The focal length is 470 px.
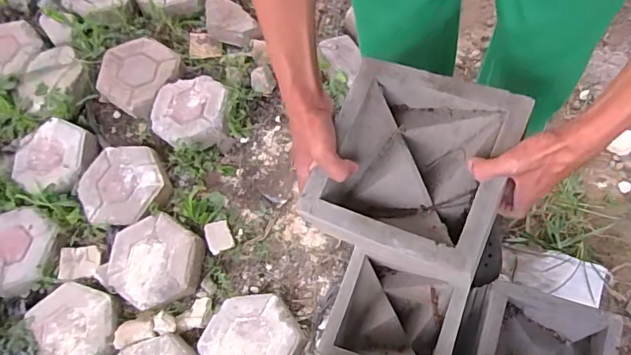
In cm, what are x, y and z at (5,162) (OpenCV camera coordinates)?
(-74.8, -2.9, 125.6)

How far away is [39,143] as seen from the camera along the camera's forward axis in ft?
4.12

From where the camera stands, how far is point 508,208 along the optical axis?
509 millimetres

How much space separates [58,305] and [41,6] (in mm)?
883

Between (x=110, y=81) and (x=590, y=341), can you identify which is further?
(x=110, y=81)

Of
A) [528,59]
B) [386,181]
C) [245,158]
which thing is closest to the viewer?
[386,181]

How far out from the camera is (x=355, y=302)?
767 mm

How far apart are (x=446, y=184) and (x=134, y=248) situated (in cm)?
81.0

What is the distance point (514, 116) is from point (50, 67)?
1.26m

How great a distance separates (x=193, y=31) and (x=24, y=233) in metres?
0.68

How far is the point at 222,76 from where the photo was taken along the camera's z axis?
4.155 feet

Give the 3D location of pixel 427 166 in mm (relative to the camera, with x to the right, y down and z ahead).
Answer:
(132, -12, 532)

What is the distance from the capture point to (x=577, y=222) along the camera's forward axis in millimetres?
973

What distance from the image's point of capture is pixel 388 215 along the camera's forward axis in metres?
0.51

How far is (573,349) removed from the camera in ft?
2.18

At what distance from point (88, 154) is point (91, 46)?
1.041 feet

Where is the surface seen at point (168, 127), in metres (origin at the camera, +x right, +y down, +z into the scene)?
(-0.344, -0.116, 1.189)

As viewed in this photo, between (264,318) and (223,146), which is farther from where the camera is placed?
(223,146)

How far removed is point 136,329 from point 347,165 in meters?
0.73

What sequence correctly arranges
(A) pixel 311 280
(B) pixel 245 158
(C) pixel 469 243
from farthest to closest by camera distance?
(B) pixel 245 158
(A) pixel 311 280
(C) pixel 469 243

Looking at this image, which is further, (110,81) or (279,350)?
(110,81)

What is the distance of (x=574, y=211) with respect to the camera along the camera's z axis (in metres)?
0.99

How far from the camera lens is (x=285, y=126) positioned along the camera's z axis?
1186 mm
